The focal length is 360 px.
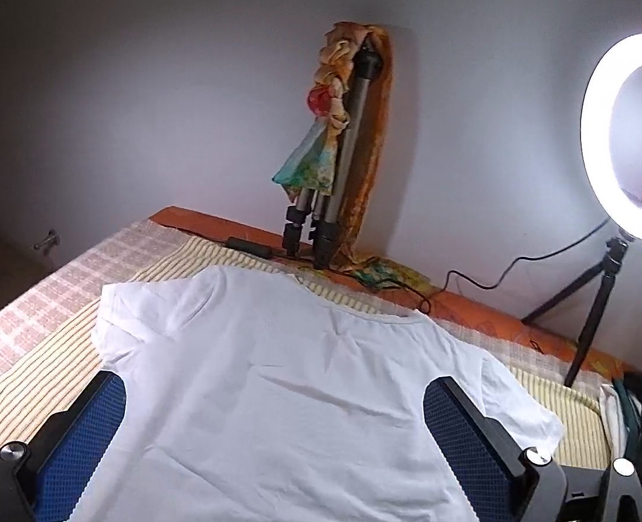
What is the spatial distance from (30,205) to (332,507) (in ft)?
3.73

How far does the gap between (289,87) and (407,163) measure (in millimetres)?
198

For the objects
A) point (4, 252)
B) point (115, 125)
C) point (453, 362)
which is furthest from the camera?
point (4, 252)

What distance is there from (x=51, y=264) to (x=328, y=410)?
1052 millimetres

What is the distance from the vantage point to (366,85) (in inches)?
15.98

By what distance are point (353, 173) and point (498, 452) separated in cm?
43.2

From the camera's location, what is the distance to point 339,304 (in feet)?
1.55

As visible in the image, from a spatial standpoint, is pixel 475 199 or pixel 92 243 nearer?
pixel 475 199

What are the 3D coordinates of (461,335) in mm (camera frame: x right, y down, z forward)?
(193, 97, 459)

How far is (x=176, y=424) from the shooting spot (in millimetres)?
273

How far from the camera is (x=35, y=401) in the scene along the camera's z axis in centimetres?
25.3

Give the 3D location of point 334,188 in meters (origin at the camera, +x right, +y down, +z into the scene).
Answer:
(0.019, -0.095, 0.472)

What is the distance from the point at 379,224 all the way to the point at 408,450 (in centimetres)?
33.2

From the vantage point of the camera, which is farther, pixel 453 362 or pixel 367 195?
pixel 367 195

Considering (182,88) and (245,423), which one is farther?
(182,88)

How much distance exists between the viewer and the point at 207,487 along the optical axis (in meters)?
0.23

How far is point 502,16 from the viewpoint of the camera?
34.0cm

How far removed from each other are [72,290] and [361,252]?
0.43 meters

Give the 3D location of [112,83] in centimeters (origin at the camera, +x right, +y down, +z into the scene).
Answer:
(-39.3, -35.8, 56.0)

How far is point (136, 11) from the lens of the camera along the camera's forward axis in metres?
0.47

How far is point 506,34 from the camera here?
0.35m

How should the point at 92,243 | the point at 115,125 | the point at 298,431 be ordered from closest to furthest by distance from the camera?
1. the point at 298,431
2. the point at 115,125
3. the point at 92,243

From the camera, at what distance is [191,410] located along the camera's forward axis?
0.29 meters
